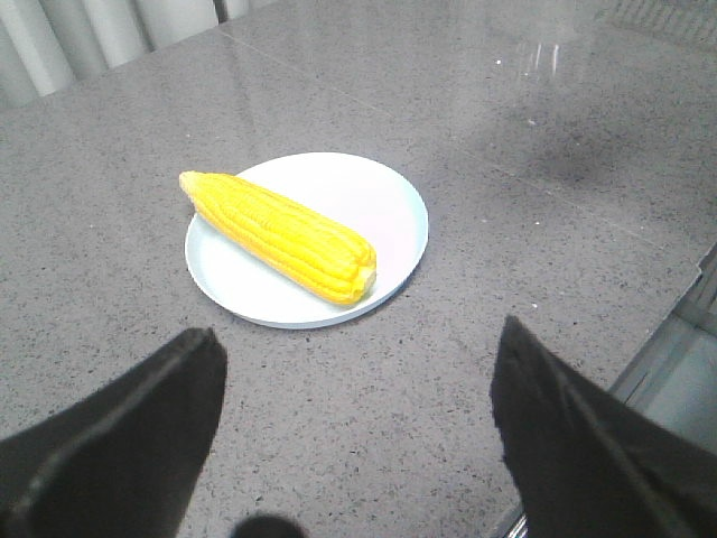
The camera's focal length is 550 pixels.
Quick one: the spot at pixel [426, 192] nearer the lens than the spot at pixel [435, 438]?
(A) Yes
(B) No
B
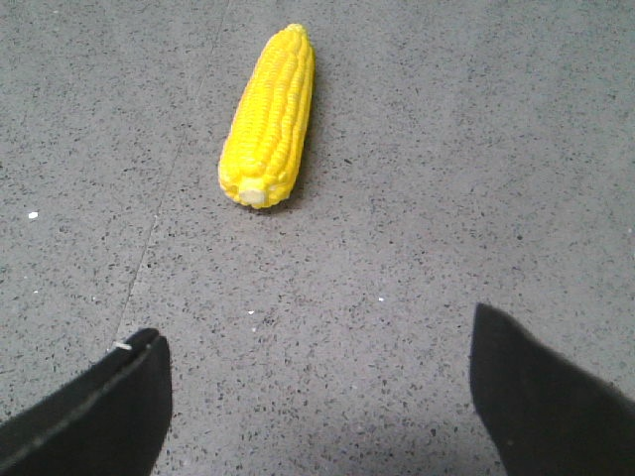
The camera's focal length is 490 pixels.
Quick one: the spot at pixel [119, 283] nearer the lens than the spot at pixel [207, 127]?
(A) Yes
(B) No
A
